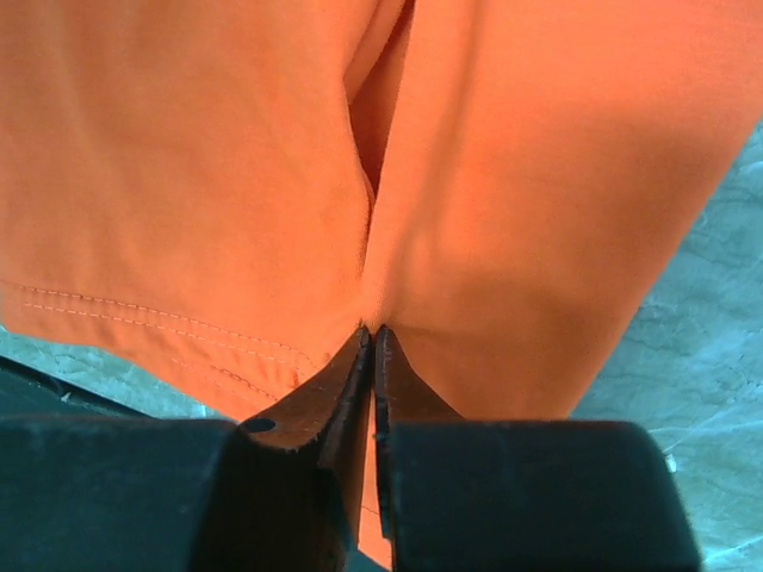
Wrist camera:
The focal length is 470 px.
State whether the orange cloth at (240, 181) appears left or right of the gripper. left
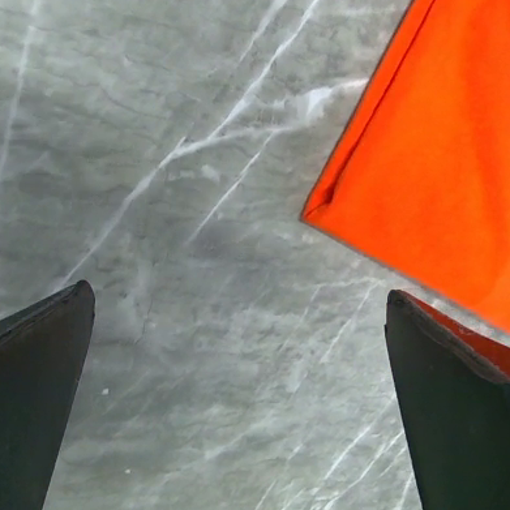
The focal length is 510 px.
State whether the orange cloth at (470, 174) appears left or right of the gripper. right
